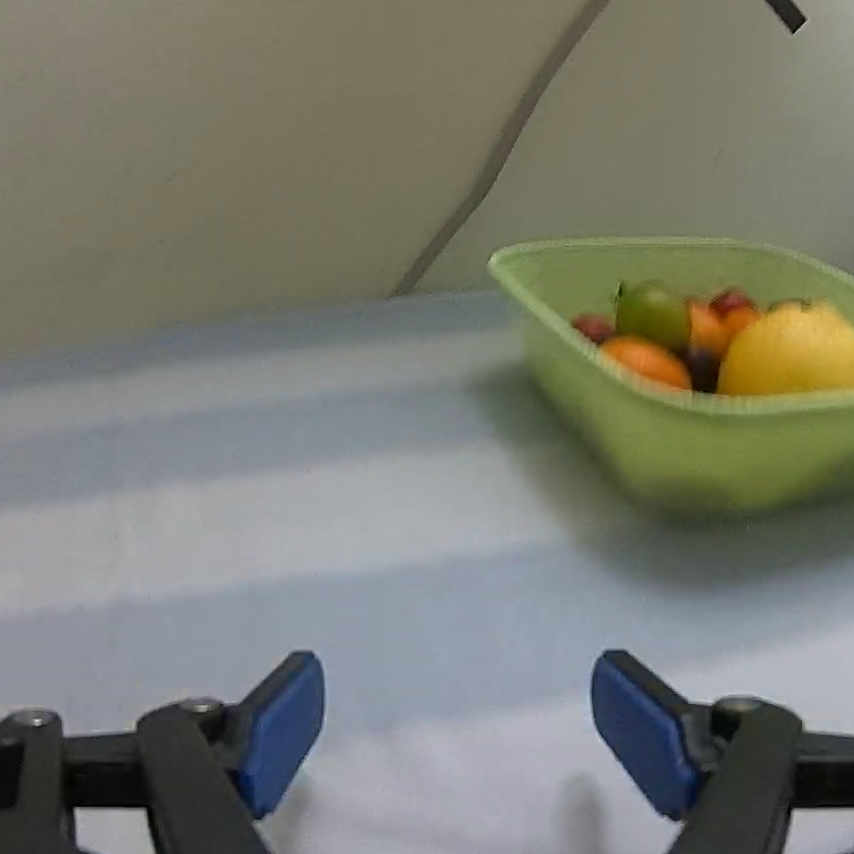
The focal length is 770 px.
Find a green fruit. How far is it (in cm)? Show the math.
Pixel: (652, 312)
Endpoints: (616, 300), (690, 326)
Size in the image = √((690 − 616)² + (326 − 300)²) = 78 px
Physical size ≈ 3.0 cm
Distance from the camera = focal length × physical size ÷ size in the image = 770 × 3.0 ÷ 78 = 29.6 cm
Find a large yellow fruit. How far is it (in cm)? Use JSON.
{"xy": [799, 349], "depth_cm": 24.3}
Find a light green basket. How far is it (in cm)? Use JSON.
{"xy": [681, 450], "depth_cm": 22.2}
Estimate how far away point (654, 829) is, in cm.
15.7
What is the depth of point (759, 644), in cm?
20.5
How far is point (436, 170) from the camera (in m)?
0.415
